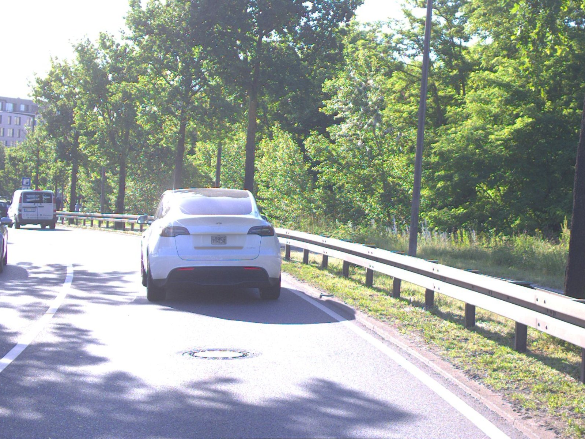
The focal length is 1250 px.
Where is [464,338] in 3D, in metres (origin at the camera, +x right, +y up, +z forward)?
(1.75, -1.20, 12.72)

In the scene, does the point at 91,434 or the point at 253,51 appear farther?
the point at 253,51

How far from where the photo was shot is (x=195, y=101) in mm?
47645

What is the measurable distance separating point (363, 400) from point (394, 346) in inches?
130

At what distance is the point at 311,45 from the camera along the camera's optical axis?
3557 cm

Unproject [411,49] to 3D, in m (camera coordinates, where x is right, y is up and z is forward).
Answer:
(5.15, 7.31, 54.17)

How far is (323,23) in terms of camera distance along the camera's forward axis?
3431cm

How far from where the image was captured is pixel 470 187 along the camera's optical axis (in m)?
42.7

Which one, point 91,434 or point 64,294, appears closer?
point 91,434

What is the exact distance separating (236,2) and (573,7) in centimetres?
2253

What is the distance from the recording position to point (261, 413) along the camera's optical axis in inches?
351

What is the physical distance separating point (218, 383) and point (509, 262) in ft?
62.3

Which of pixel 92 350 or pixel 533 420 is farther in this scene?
pixel 92 350

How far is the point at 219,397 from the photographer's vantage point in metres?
9.46

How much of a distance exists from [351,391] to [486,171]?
106 ft

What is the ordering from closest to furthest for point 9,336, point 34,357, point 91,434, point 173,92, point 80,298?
point 91,434, point 34,357, point 9,336, point 80,298, point 173,92

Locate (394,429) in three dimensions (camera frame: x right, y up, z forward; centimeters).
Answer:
(68, -138, 830)

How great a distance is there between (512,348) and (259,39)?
24142mm

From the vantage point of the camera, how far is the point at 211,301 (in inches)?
701

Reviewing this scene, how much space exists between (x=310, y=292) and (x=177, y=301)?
98.4 inches

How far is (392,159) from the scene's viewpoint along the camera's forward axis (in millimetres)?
49732

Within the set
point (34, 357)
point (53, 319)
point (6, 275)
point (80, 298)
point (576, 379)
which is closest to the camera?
point (576, 379)

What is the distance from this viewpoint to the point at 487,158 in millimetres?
41306
